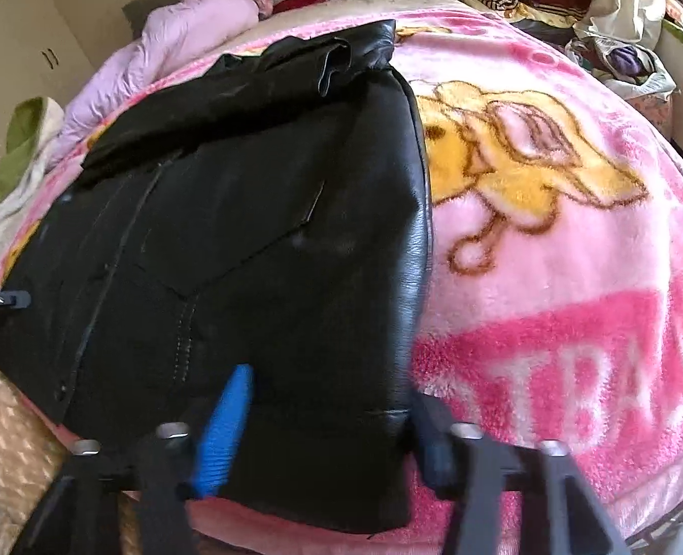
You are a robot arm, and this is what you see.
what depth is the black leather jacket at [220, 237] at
158 millimeters.
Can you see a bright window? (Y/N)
N.
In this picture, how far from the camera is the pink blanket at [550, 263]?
123 millimeters.
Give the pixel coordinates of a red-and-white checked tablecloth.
I can't see the red-and-white checked tablecloth here.
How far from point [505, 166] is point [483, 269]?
79 millimeters.
